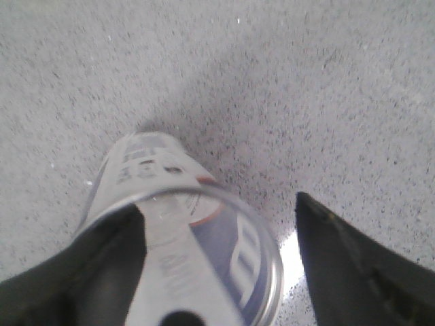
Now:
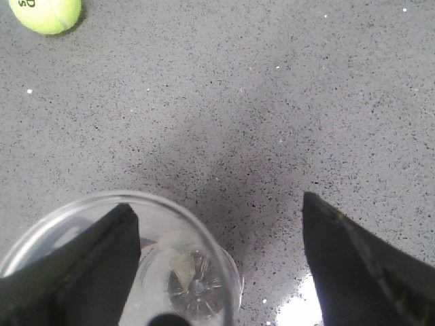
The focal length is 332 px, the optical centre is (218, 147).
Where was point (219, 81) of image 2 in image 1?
[182, 34]
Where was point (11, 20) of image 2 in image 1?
out of view
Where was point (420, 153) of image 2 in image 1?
[365, 105]
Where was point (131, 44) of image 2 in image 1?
out of view
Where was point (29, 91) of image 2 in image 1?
out of view
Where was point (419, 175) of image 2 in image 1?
[363, 125]
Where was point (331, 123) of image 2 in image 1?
[286, 76]
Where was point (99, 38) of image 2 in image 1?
out of view
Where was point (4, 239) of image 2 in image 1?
out of view
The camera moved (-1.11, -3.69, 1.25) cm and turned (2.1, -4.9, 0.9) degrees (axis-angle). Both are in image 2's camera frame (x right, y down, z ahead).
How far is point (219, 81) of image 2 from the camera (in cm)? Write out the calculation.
Match in image 1: (182, 34)
Lens distortion: small
With the camera's turn undone = (182, 34) rotated by (-2.1, 4.9, -0.9) degrees = (209, 48)
Shift in y = 48 - 81 = -33 px
Pixels from centre = 48 - 147 = -99 px
Depth = (focal length · move down - pixels from centre · move ahead) / shift = (332 · (-3.69) - (-99) · 1.25) / (-33) = (-1225.08 - (-123.75)) / (-33) = -1101.33 / (-33) = 33.4 cm
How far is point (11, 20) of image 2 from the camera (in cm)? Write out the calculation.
Match in image 1: out of view, so can't triangulate
Depth ≈ 39.4 cm
